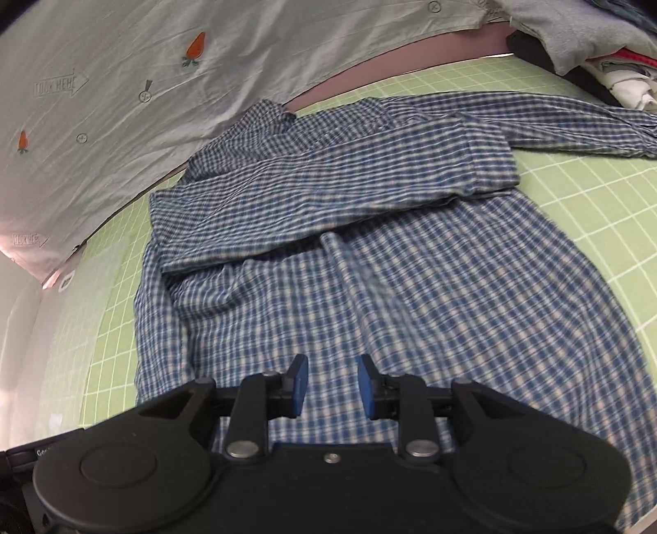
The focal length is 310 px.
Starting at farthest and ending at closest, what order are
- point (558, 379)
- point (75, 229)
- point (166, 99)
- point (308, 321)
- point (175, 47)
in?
point (75, 229), point (166, 99), point (175, 47), point (308, 321), point (558, 379)

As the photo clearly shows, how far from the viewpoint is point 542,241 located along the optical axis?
0.204 metres

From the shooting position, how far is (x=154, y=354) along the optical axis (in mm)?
251

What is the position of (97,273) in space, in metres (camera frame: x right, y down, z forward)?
(-0.470, -0.020, 0.470)

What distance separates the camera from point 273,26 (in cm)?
37.4

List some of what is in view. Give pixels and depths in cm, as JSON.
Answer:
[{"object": "grey printed cloth", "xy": [164, 61], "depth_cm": 36.8}]

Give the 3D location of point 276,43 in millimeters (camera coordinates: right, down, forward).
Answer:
(-103, -418, 405)

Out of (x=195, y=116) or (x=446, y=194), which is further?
(x=195, y=116)

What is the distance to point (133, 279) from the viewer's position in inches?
15.66

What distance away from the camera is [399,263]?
246 millimetres

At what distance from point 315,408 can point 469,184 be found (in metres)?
0.225

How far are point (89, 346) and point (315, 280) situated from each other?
39.9 cm

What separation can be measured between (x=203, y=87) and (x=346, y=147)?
0.331 meters

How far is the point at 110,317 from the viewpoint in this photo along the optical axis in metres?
0.374

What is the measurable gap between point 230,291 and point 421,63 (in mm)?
529

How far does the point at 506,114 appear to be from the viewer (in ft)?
1.008

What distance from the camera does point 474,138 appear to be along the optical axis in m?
0.254

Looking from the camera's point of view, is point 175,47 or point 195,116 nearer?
point 175,47
